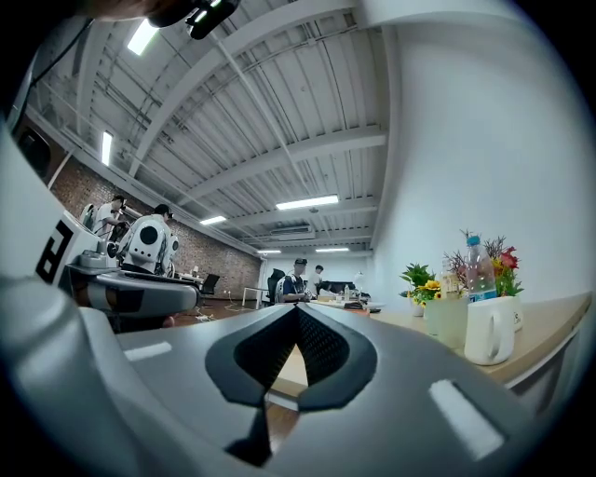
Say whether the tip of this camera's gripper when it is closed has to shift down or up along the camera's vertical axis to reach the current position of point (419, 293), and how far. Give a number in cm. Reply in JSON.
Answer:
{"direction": "down", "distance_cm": 19.2}

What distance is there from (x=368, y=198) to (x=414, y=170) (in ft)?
6.229

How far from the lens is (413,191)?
131.0 cm

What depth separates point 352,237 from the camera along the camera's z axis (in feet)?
14.708

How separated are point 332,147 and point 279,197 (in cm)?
188.9

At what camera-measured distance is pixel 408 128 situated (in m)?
1.036

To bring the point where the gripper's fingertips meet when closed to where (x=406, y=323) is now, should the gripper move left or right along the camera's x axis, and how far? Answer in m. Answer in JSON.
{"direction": "right", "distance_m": 0.439}

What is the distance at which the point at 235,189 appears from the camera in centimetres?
317.5

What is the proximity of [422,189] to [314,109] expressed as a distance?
1.691 m

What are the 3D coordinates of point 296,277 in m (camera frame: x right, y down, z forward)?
(0.004, 0.691, 2.228)

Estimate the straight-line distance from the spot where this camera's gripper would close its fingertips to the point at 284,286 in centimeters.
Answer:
214.7

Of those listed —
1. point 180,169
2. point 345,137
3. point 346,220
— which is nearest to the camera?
point 345,137

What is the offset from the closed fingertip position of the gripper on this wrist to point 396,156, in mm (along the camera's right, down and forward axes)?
(1417, -1149, 1490)

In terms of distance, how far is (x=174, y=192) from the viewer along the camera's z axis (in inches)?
127.34

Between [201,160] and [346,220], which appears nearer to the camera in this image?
[201,160]

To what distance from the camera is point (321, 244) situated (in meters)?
5.083

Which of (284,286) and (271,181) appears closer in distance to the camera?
(284,286)

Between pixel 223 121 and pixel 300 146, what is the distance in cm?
128.5

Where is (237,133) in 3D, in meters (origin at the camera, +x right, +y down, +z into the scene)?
(-0.969, -1.650, 1.916)

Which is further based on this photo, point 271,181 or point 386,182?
point 271,181

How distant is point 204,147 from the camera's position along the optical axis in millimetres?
2114

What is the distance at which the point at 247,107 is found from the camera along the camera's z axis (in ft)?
5.050

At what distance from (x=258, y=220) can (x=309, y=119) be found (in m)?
2.944

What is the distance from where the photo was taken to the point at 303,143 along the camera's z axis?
1902 millimetres

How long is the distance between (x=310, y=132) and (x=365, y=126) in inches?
32.64

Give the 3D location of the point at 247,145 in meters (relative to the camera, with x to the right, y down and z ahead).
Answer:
(-0.850, -1.539, 2.136)

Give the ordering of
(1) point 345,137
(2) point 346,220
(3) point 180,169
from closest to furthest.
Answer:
1. (1) point 345,137
2. (3) point 180,169
3. (2) point 346,220
